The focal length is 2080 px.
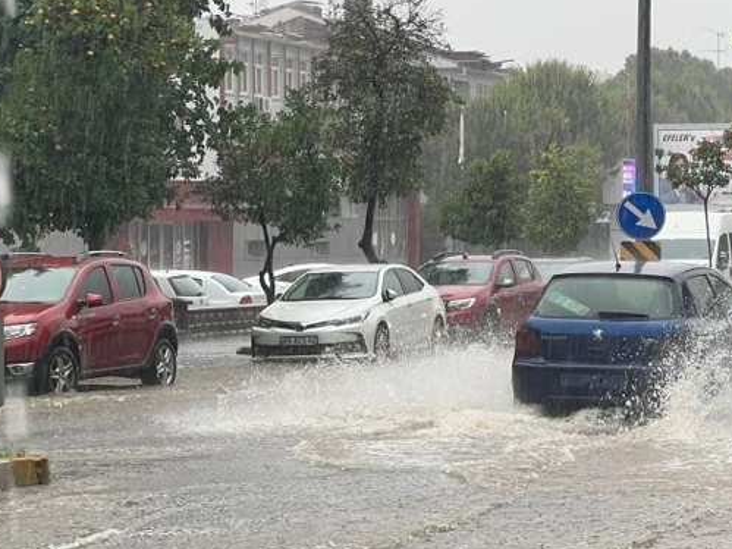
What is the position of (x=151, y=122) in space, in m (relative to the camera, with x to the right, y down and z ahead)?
(-3.67, -2.61, 35.91)

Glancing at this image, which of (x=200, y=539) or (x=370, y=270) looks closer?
(x=200, y=539)

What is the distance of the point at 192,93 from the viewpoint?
4115 centimetres

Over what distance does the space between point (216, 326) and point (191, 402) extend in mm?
20297

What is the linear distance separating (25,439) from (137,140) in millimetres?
17694

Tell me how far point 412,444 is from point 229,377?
34.5 ft

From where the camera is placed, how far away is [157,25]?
34.6 meters

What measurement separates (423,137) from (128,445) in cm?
2818

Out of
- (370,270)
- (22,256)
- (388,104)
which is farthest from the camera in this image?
(388,104)

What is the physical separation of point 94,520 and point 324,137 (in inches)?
1196

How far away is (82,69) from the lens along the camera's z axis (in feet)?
112

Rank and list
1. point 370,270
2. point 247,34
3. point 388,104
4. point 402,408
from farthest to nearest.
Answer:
point 247,34 > point 388,104 > point 370,270 > point 402,408

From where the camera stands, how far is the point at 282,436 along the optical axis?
705 inches

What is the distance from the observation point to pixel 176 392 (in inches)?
951

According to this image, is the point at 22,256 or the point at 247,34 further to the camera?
the point at 247,34

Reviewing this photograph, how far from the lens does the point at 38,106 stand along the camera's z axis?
34.4 m

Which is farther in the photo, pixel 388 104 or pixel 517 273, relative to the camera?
pixel 388 104

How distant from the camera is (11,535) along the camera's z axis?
1185 centimetres

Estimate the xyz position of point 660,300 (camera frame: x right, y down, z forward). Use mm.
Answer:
(2639, 230, 18572)

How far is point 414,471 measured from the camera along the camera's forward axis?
14.8 metres

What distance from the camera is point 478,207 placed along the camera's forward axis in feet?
186

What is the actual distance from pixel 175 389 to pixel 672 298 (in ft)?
26.2

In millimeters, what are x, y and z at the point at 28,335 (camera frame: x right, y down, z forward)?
(-3649, 659, 22696)
